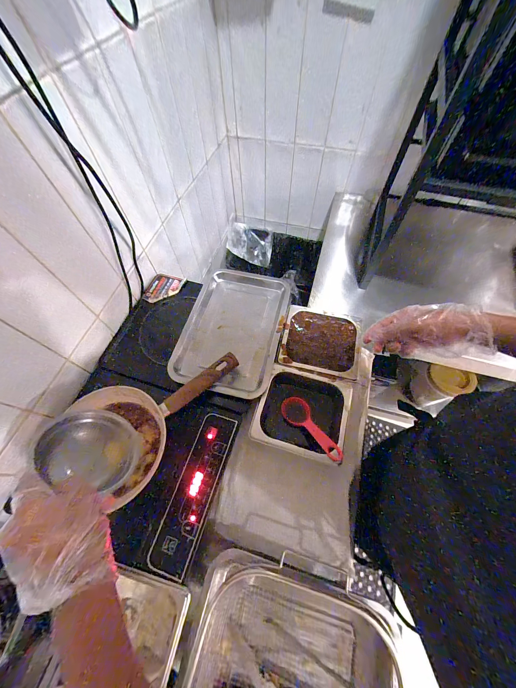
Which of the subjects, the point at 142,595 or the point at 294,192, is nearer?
the point at 142,595

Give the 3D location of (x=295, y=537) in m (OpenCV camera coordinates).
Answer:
(0.067, 0.348, 0.449)

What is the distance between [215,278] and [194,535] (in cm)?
53.5

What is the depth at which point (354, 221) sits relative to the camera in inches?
35.53

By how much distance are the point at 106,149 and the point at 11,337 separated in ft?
1.191

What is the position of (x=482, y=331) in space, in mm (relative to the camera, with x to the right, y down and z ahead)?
(335, -19, 374)

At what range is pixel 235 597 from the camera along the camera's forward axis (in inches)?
15.99

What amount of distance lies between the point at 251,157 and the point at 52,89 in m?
0.739

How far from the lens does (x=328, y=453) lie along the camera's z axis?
0.455 metres

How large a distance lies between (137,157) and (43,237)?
0.274 meters

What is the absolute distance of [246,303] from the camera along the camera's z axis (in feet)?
2.025

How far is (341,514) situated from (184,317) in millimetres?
532

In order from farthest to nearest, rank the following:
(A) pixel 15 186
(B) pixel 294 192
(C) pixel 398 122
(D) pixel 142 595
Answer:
(B) pixel 294 192
(C) pixel 398 122
(D) pixel 142 595
(A) pixel 15 186

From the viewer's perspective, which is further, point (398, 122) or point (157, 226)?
point (398, 122)

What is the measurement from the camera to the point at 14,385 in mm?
398

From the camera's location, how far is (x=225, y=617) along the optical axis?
39.5 centimetres

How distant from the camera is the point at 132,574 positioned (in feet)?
1.256

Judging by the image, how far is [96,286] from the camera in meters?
0.506

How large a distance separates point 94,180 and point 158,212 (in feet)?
0.781

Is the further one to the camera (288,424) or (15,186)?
(288,424)

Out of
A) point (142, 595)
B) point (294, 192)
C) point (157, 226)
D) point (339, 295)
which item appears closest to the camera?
point (142, 595)

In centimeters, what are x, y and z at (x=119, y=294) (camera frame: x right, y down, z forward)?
(-31.7, -11.2, 57.1)

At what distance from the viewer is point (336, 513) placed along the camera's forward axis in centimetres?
46.3
